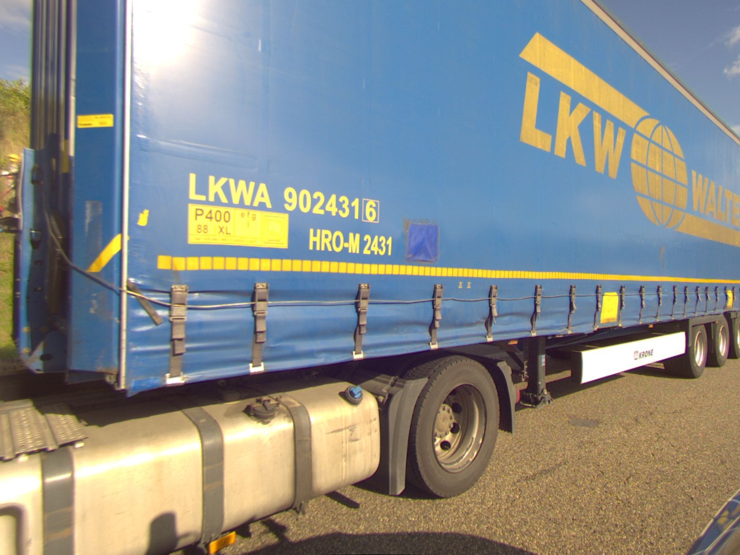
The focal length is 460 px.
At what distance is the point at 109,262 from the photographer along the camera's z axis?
1.81 meters

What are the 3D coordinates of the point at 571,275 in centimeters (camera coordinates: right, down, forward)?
(178, -2, 404)

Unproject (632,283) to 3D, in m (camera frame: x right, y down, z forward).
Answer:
(2.79, 0.06, 4.86)

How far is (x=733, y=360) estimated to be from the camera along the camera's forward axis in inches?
328

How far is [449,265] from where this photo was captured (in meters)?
2.89

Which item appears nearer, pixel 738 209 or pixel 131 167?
pixel 131 167

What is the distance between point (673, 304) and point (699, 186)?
6.73ft

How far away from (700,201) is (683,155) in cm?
92

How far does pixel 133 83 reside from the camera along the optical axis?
1777mm

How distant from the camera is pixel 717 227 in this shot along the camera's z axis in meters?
7.28

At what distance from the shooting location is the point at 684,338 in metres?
6.38

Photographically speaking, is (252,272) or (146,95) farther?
(252,272)

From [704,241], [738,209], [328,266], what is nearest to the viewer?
[328,266]

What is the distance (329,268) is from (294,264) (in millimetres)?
264

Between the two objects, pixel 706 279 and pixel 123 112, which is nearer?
pixel 123 112

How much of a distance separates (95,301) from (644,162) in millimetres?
5584

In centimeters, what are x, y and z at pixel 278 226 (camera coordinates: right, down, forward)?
(-51, -28, 256)

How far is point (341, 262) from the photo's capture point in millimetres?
2403

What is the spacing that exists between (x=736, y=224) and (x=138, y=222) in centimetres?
958

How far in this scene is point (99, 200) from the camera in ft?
5.89

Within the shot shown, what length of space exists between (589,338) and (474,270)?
9.33ft

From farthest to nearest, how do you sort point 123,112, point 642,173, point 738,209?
point 738,209
point 642,173
point 123,112

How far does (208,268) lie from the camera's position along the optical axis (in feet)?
6.43
